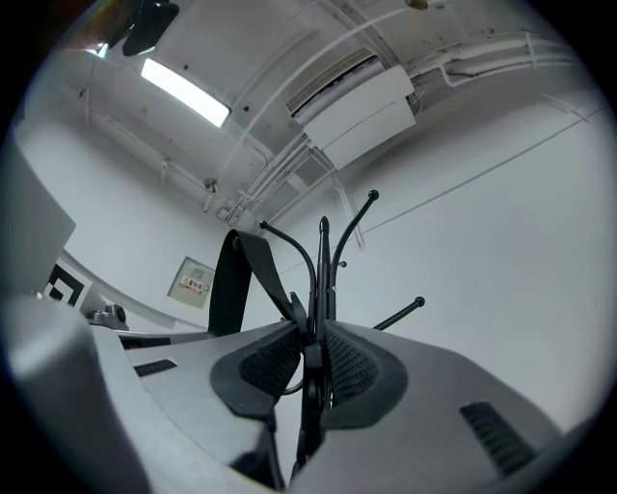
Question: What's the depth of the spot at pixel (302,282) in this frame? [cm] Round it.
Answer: Approximately 128 centimeters

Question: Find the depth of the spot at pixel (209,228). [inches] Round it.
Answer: Approximately 83 inches

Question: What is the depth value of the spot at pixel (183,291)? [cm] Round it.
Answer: Approximately 150 centimeters

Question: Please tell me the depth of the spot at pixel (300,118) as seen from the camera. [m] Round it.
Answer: Approximately 1.08 meters

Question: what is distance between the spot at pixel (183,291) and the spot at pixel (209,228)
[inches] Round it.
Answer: Approximately 42 inches

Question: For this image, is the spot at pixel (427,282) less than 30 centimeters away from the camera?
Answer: No

